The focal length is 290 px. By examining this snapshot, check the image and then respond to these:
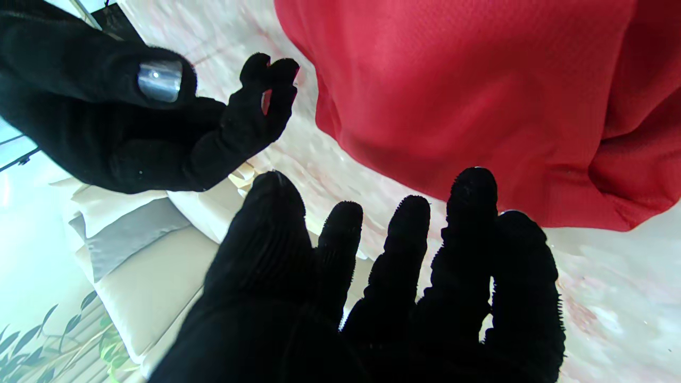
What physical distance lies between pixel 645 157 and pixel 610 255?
0.259ft

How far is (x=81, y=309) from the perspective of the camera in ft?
1.84

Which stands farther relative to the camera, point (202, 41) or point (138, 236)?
point (138, 236)

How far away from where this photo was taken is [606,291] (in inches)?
7.45

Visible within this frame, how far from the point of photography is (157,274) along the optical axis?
1.920 feet

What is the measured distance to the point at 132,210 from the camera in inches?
27.97

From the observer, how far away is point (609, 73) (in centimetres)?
10.7

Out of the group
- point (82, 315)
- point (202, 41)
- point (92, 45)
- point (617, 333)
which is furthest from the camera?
point (82, 315)

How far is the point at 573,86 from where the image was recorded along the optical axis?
0.379 feet

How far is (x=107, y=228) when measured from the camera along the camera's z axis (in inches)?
26.78

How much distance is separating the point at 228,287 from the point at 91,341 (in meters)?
0.68

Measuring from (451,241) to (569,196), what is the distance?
90 millimetres

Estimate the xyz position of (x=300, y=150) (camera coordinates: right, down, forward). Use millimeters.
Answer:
(-58, -61, 392)

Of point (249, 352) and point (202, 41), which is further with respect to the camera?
point (202, 41)

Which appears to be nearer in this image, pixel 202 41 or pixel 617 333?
pixel 617 333

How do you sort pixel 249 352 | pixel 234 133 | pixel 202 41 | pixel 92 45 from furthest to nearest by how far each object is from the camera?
pixel 202 41 → pixel 234 133 → pixel 92 45 → pixel 249 352

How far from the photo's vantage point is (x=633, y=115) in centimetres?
11.2

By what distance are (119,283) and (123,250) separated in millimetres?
84

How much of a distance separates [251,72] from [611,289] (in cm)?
26.6

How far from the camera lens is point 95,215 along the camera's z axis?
714 mm

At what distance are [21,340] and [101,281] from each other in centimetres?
16.2

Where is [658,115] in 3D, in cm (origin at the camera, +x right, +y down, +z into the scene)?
(12.2, -3.1, 11.0)

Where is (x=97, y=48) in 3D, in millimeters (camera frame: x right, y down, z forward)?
(-86, -51, 99)
